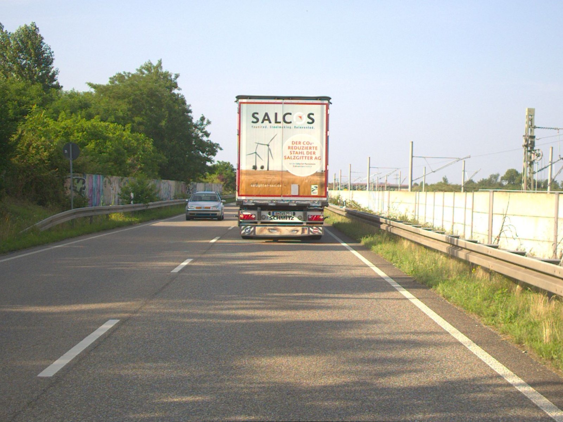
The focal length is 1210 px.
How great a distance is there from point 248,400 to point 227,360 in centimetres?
201

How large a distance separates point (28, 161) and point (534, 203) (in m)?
21.9

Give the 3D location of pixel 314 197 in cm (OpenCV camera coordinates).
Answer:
(89, -35, 3255)

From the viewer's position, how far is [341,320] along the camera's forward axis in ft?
46.0

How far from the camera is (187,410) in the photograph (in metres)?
8.23

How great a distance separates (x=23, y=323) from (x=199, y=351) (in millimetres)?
3045

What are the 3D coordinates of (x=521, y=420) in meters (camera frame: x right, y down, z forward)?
(1.62, 1.41, 8.13)

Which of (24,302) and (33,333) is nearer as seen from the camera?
(33,333)

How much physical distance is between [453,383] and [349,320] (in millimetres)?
4408

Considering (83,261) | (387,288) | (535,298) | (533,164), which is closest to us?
(535,298)

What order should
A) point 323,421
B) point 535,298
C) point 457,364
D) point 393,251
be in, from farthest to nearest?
point 393,251
point 535,298
point 457,364
point 323,421

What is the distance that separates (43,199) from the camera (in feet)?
172

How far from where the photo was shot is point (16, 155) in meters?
45.0

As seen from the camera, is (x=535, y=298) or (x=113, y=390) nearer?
(x=113, y=390)

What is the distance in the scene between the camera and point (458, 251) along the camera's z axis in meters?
20.7

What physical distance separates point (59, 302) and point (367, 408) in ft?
27.0

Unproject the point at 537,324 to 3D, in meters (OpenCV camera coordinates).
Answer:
(2.66, 1.17, 12.49)

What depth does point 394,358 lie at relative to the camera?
11.0 m

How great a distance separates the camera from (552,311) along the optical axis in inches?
513

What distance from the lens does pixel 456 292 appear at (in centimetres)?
1653

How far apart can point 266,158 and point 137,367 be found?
2231 centimetres

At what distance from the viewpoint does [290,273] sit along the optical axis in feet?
70.2

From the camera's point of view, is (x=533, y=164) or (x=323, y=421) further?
(x=533, y=164)
